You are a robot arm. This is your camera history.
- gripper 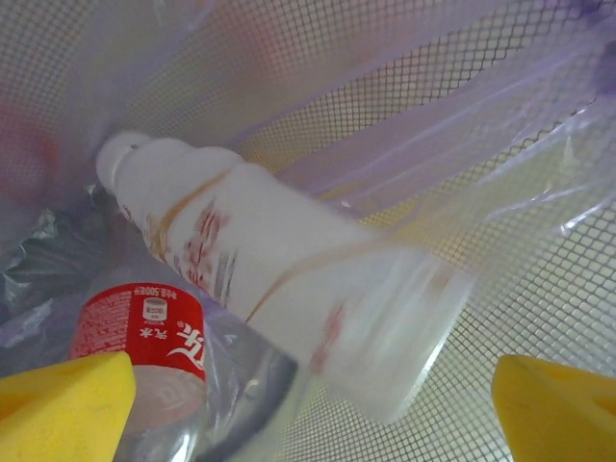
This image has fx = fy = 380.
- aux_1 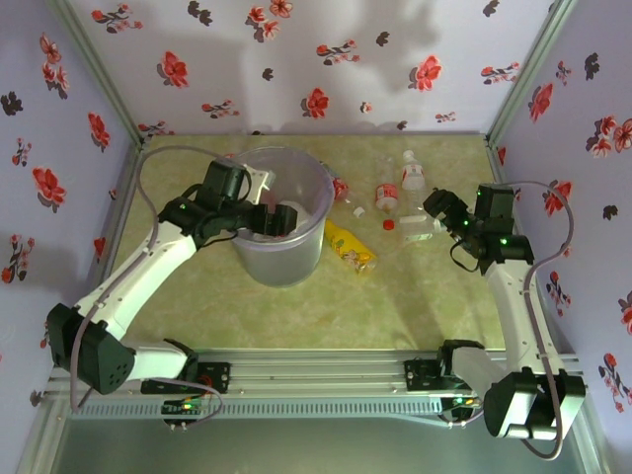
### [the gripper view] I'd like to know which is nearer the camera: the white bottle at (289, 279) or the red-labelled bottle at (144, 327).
the white bottle

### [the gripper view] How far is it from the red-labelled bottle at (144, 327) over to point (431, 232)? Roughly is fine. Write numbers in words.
fourteen centimetres

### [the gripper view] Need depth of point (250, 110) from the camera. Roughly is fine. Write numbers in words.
nineteen centimetres

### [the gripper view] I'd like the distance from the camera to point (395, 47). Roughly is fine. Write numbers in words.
fourteen centimetres

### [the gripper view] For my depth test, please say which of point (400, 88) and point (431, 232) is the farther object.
point (431, 232)

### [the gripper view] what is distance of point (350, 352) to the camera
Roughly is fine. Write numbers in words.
thirteen centimetres

